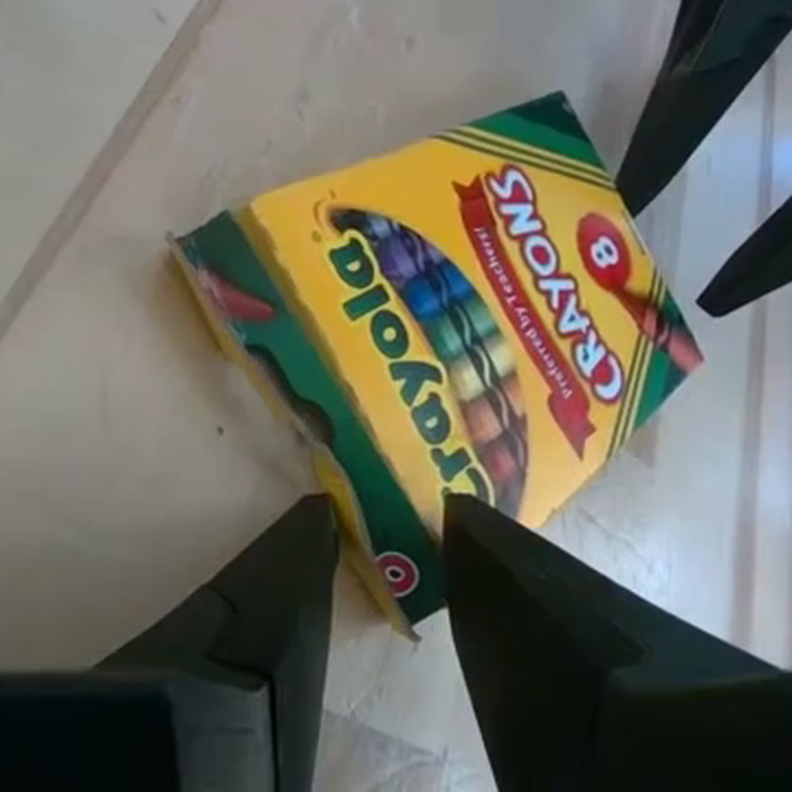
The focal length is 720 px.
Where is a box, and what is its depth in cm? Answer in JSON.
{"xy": [432, 293], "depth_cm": 11.2}
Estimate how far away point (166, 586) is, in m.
0.10
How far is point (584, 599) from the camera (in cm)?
7.1
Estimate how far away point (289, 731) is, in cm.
6.6
